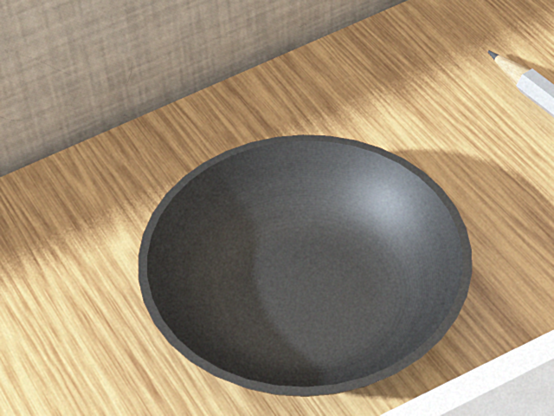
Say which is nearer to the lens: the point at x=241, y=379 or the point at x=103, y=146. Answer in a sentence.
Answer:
The nearer to the camera, of the point at x=241, y=379 and the point at x=103, y=146, is the point at x=241, y=379.
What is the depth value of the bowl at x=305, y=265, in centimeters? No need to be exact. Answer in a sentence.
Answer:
The bowl at x=305, y=265 sits 41 centimeters from the camera.
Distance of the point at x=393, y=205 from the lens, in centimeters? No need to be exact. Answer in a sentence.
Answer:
The range from the camera to the point at x=393, y=205 is 41 centimeters.
